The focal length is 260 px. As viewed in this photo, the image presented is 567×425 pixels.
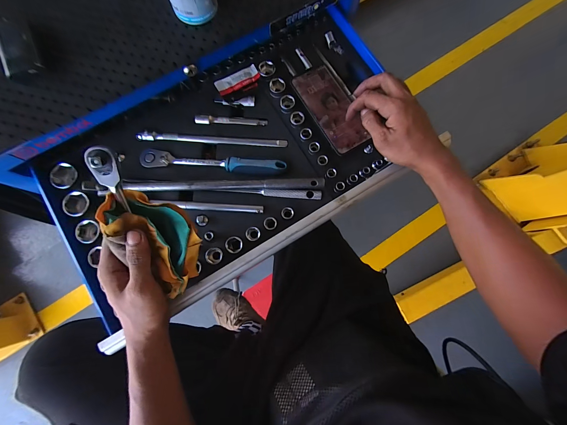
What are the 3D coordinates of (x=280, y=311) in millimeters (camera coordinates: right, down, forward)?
(-5, 174, 451)

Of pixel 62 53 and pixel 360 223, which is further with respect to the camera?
pixel 360 223

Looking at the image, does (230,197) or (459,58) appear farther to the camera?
(459,58)

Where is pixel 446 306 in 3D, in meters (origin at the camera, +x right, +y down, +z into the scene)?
(0.681, 0.391, 1.067)

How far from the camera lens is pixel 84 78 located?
14.44 inches

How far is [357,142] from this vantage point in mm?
434

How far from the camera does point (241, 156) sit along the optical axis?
17.14 inches

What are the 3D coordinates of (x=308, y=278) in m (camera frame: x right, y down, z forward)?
(0.045, 0.121, 0.469)

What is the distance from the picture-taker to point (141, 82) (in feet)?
1.240

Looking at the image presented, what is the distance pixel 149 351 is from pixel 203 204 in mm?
217

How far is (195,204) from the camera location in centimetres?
42.1

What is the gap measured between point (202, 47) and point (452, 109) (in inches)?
64.22

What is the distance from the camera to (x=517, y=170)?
1398 millimetres

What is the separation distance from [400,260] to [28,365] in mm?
1241

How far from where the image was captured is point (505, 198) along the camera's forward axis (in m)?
1.313

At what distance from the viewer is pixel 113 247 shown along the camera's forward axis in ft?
0.933

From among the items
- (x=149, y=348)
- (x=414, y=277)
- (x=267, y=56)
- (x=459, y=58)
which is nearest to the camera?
(x=149, y=348)

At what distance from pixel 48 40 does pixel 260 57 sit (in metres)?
0.314

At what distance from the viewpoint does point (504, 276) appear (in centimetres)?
31.1

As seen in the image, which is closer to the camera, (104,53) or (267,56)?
(104,53)

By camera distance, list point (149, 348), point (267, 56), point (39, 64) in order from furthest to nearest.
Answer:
point (267, 56) → point (39, 64) → point (149, 348)

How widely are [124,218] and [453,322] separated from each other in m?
1.237
